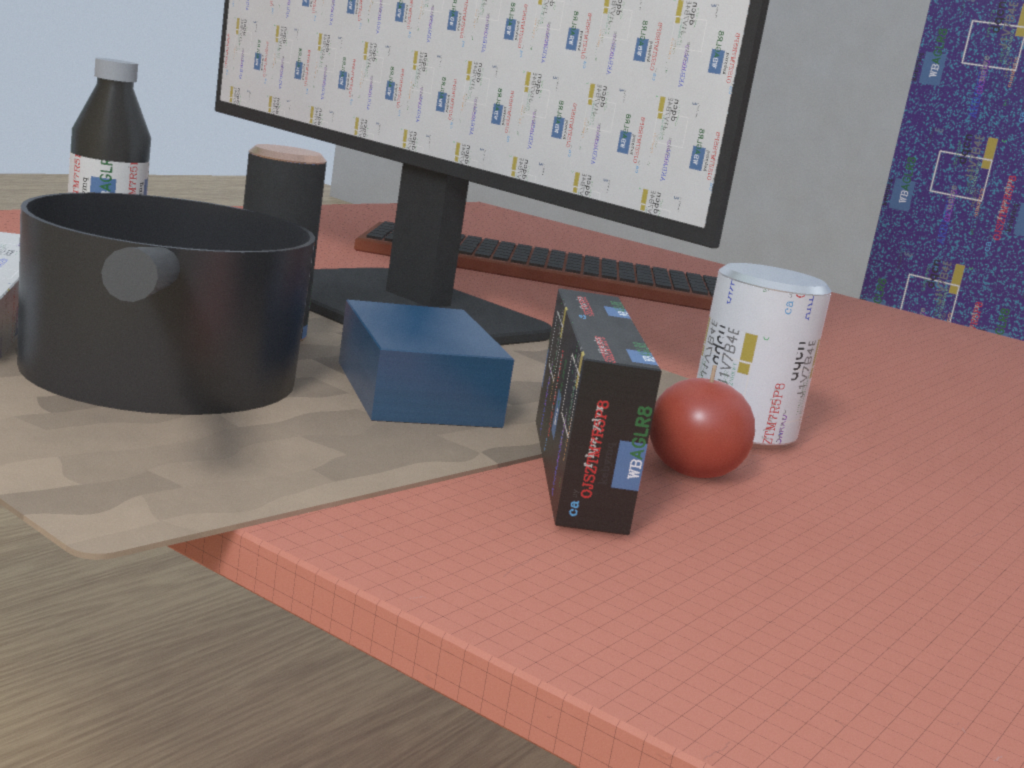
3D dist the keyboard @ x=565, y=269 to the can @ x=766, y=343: 503 mm.
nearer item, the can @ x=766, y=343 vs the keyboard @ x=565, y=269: The can.
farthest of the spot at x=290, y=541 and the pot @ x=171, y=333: The pot @ x=171, y=333.
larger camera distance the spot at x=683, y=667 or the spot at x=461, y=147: The spot at x=461, y=147.
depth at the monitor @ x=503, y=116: 919 mm.
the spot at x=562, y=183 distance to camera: 886 mm.
